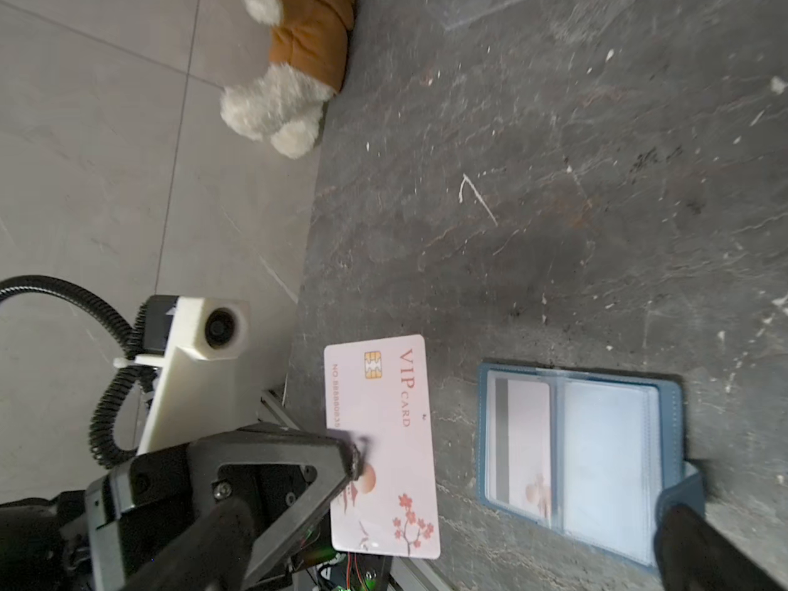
Operator: If the end effector travels 4 cm straight along where it's pointed, does it stop short of the pale pink credit card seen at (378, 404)? Return a boolean.
Robot: True
Operator: Which way is the pale pink credit card from the gripper, left or right?
Robot: Left
Operator: How far in the gripper's pointing direction does the card holder seen at (579, 435) lie beyond the fingertips (centimeters)?
Robot: About 14.4 cm
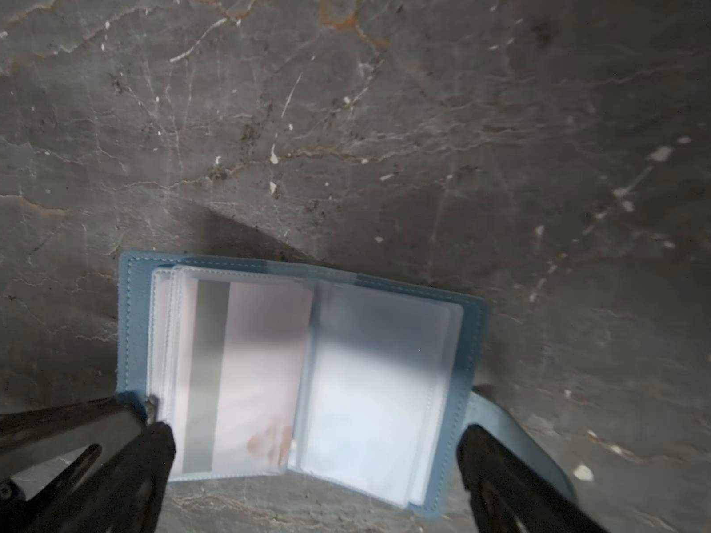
Operator: If the end effector travels 3.2 cm straight along where it's pointed, does it stop short of the blue card holder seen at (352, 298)? Return a boolean.
Robot: True
Operator: Which way is the blue card holder from the gripper, left or right?
Robot: Right
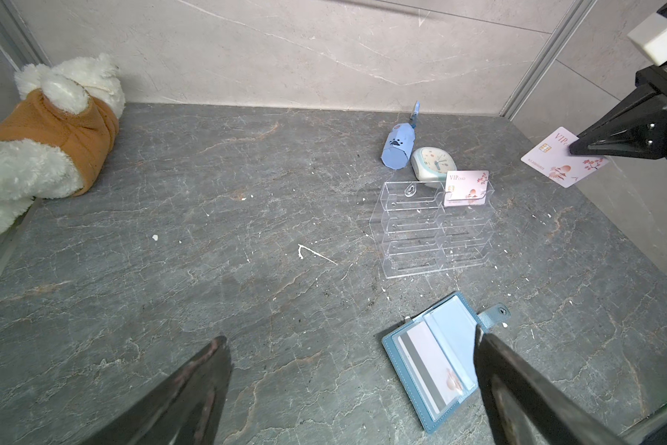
Operator: If the end effector travels 30 cm straight along where it's pointed, does it stop short of the card holder seen at (441, 329)? Return a boolean.
Robot: False
Operator: Which way is the pink card seen at (465, 186) from the gripper, left or right?
Robot: Right
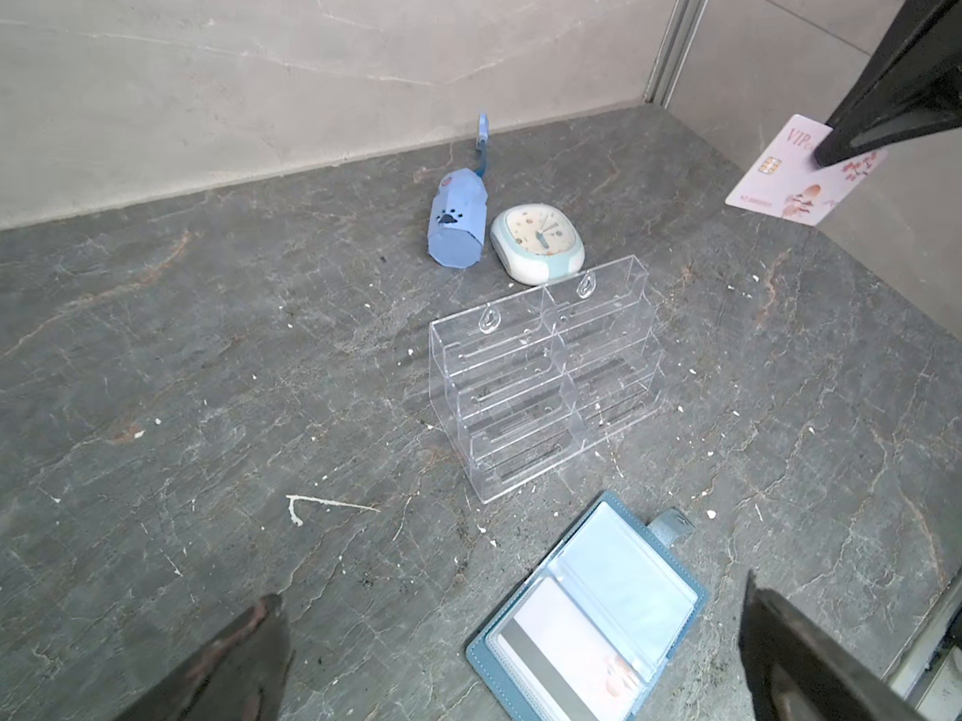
Operator: If the end effector travels 5.6 cm straight along where it's pointed, does it stop short of the blue card holder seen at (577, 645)? Return a boolean.
Robot: True
Operator: Which way is the blue card holder from the gripper, left or right?
Robot: Right
